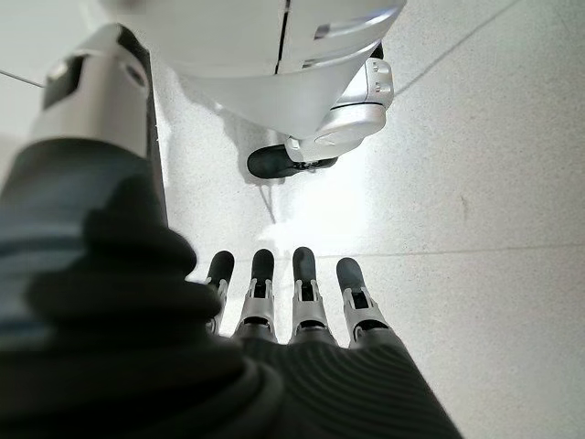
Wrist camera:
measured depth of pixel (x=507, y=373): 555mm
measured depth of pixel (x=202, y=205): 573mm
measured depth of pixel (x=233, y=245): 569mm
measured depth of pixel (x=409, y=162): 557mm
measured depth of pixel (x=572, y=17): 540mm
